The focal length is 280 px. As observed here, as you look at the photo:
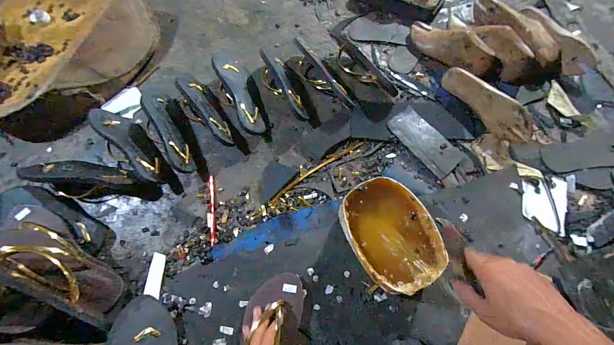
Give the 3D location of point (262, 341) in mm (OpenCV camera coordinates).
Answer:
(-69, 261, 429)

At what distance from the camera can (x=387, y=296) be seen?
508 mm

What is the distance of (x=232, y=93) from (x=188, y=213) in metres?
0.288

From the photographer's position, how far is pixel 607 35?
27.91 inches

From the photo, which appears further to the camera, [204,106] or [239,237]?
[204,106]

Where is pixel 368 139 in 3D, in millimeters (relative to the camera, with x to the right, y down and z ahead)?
(143, -77, 645)

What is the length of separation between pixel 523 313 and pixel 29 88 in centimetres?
99.6

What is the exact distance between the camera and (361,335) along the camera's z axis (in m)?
0.485

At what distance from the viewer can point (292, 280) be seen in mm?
508

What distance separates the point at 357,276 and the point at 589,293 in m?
0.401

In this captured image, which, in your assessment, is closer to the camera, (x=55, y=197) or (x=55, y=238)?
(x=55, y=238)

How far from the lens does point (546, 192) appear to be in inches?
22.87

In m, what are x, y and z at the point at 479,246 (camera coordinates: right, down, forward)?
(0.325, 0.141, 0.525)

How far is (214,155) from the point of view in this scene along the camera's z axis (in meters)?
0.643

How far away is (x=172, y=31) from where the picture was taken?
0.810 meters

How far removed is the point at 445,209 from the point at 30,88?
95.8 cm

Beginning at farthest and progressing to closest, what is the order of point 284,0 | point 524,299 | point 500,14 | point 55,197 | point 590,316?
point 284,0 > point 500,14 > point 55,197 > point 590,316 > point 524,299

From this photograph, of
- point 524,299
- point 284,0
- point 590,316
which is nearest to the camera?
point 524,299

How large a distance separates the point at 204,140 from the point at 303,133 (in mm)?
234

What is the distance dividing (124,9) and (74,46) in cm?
16.4

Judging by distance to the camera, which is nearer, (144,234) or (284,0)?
(144,234)

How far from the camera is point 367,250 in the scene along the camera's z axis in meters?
0.480

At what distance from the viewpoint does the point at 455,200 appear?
57.3 centimetres
